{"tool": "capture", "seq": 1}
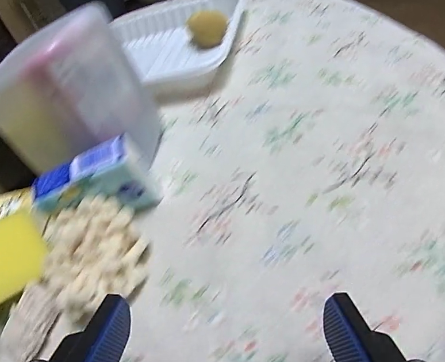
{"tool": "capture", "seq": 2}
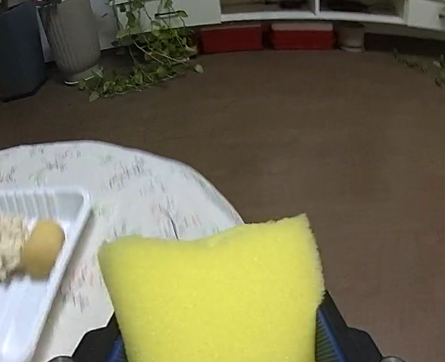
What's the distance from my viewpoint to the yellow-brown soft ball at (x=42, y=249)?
Close to 279 mm.
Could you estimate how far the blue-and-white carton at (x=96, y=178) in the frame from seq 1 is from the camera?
About 211 mm from the camera.
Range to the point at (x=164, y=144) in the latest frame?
Depth: 1252 mm.
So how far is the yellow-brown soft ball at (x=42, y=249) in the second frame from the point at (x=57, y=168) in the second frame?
roughly 170 mm
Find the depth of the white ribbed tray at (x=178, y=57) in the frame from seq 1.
It's 380 mm away.
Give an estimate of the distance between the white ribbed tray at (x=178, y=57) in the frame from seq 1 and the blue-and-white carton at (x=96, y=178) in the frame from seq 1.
Approximately 220 mm.
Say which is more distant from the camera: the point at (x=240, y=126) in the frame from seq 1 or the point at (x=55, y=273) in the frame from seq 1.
The point at (x=240, y=126) in the frame from seq 1, it's more distant.
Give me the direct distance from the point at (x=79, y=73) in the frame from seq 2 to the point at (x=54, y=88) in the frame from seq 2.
Looks like 210 mm.
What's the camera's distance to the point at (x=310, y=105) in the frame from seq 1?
I'd estimate 262 mm.
